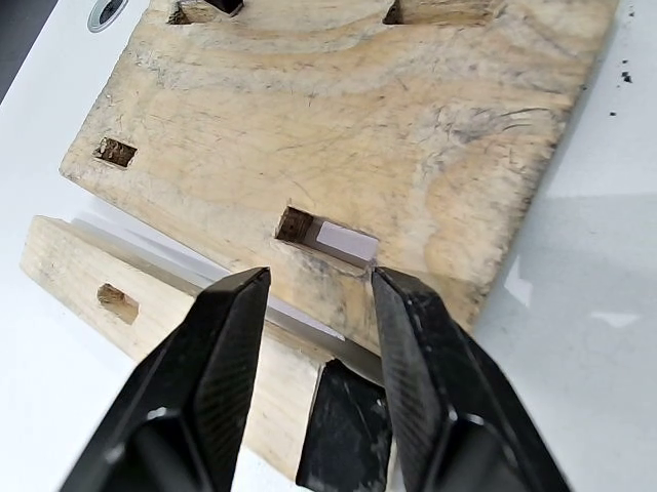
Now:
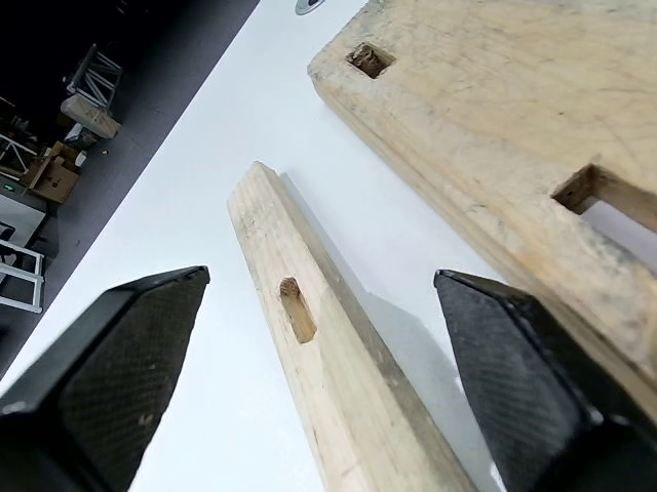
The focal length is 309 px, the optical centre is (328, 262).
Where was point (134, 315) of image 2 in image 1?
on the gripper
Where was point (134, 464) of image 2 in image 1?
on the gripper
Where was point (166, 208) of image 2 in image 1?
out of view
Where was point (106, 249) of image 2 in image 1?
out of view
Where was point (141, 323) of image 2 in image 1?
on the gripper
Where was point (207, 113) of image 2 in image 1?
out of view
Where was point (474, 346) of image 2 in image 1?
on the gripper
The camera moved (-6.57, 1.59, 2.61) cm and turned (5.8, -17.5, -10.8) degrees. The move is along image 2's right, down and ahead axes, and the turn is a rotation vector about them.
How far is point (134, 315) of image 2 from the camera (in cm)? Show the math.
Match in image 1: it moves with the camera, so can't triangulate
Estimated depth ≈ 6.2 cm
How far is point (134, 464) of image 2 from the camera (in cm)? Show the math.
Match in image 1: it moves with the camera, so can't triangulate
Estimated depth ≈ 6.2 cm
